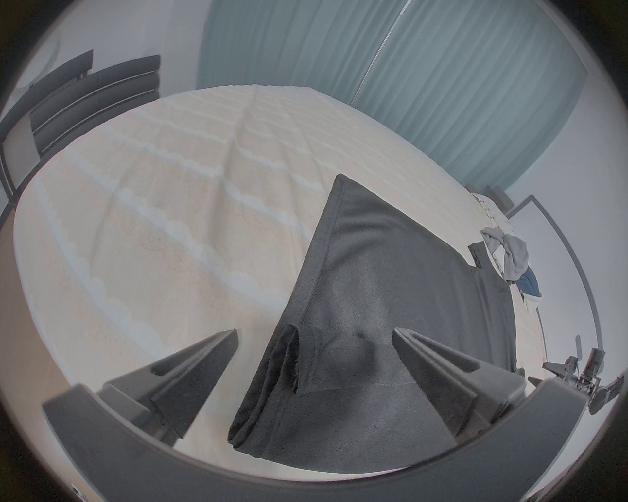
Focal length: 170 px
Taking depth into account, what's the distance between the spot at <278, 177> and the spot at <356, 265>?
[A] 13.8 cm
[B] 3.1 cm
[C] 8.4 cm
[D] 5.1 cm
[A]
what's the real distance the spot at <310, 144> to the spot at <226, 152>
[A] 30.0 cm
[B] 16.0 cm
[B]
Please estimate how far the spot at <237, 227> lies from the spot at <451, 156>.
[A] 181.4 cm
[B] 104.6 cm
[A]
